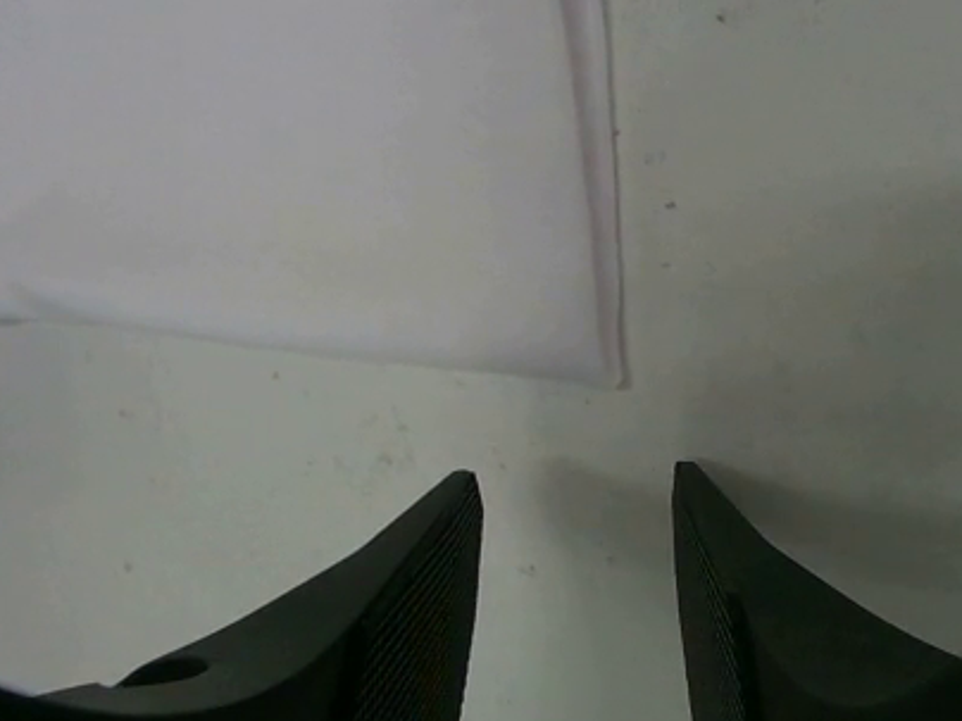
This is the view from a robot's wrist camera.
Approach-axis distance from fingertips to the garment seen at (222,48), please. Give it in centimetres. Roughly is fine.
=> 10 cm
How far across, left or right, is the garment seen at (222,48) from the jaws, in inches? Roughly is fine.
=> 3 in to the left
